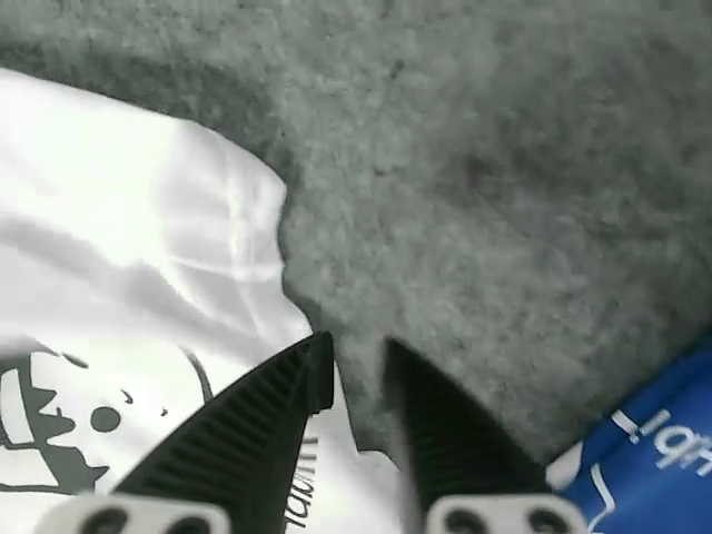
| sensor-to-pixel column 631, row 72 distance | 15.3 centimetres |
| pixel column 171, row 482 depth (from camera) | 8.1 centimetres |
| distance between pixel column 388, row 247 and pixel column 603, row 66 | 8.7 centimetres |
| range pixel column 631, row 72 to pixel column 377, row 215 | 8.9 centimetres |
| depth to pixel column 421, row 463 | 8.8 centimetres |
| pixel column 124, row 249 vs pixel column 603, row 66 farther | pixel column 124, row 249 |
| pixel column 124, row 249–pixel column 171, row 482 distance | 11.9 centimetres |
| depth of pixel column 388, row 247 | 17.7 centimetres |
